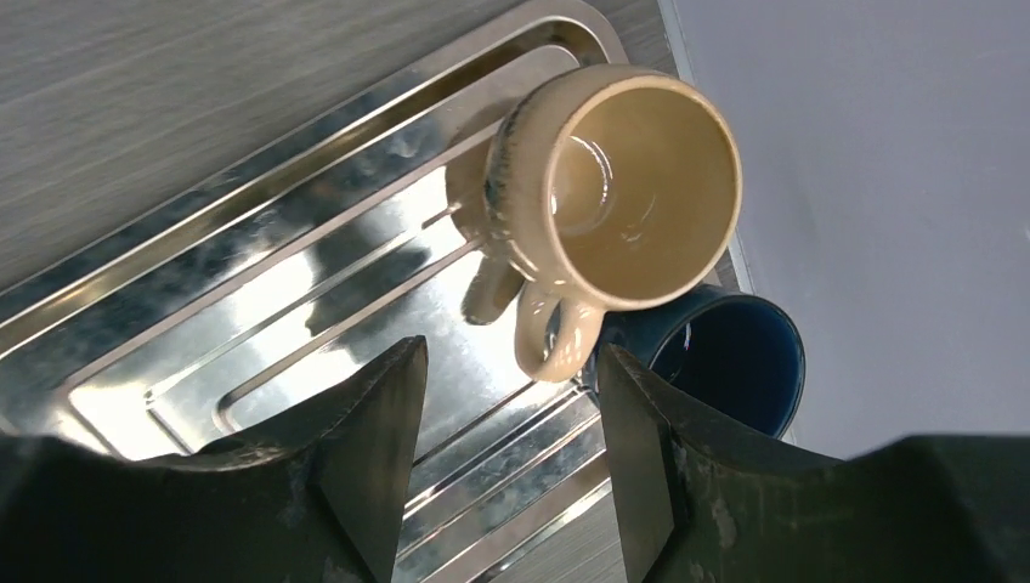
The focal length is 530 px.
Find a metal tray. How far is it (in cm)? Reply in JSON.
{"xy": [224, 309], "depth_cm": 24.0}
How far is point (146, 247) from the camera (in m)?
0.220
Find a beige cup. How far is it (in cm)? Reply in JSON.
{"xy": [612, 167], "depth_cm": 26.2}
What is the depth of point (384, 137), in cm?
24.7
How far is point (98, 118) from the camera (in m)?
0.213
